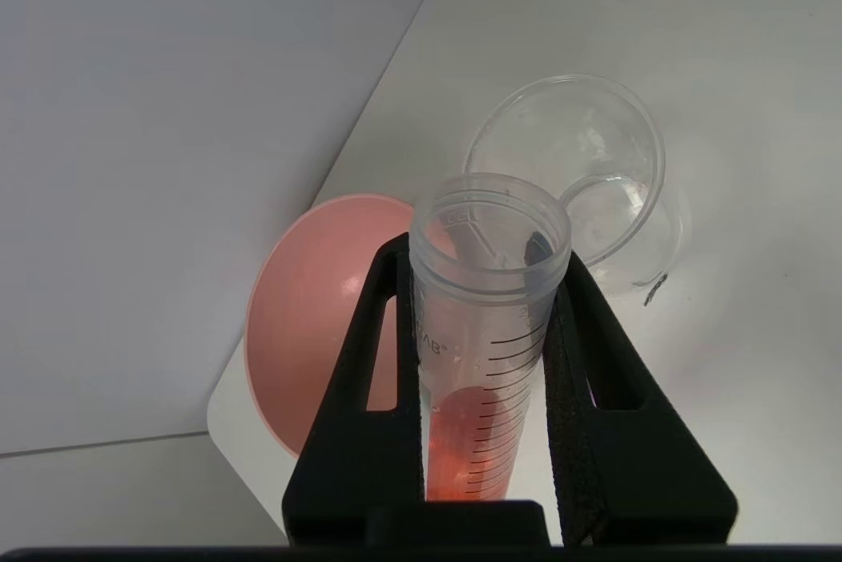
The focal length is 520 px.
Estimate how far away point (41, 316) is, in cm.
29.4
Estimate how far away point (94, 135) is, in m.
0.270
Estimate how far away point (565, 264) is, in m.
0.105
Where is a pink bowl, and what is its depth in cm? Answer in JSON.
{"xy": [312, 274], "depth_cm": 33.1}
